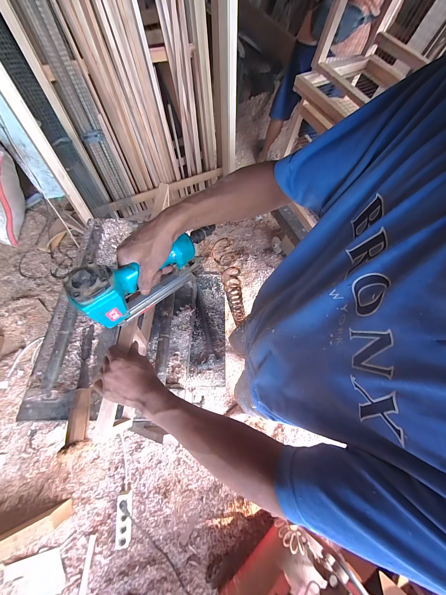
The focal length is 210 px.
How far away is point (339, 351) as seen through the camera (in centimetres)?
25.7

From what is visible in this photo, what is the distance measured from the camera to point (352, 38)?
114.4 cm

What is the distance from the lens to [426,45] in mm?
1117

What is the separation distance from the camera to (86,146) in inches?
51.34

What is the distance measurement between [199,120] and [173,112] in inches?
10.11

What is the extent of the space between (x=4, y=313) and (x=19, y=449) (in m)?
0.855

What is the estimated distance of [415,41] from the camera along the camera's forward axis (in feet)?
3.568

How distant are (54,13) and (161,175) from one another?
814 mm

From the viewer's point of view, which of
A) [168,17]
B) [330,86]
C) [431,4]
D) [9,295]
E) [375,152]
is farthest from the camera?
[9,295]

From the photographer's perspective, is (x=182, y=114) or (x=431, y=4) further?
(x=182, y=114)

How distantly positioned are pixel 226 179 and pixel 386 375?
31.9 cm

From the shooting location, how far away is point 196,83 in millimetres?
1499

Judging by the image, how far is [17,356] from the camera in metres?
1.335

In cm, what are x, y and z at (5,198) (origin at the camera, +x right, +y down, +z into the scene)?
(-160.3, -72.9, 158.0)

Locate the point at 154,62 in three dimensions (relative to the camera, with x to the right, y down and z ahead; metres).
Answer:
(-0.407, -1.391, 1.271)

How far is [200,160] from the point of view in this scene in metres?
1.860

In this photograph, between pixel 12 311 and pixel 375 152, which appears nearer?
pixel 375 152

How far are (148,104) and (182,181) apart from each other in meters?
0.479

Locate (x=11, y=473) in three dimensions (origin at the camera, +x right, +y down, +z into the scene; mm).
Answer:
(-1099, 915, 1117)

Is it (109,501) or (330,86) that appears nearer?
(330,86)

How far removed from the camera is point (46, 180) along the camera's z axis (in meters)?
1.851

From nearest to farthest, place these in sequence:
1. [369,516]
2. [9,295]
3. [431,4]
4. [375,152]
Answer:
[369,516] → [375,152] → [431,4] → [9,295]

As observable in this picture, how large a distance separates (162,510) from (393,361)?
4.502ft
